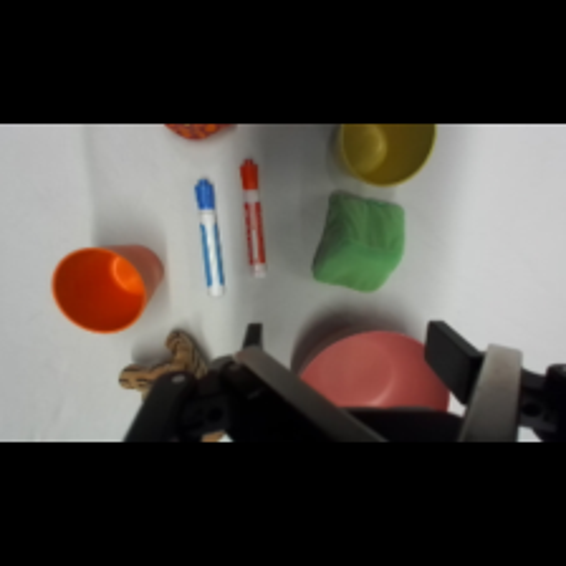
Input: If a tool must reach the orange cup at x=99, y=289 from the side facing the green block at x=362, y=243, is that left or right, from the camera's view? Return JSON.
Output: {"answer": "right"}
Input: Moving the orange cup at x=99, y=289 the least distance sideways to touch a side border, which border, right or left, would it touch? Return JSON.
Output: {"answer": "left"}
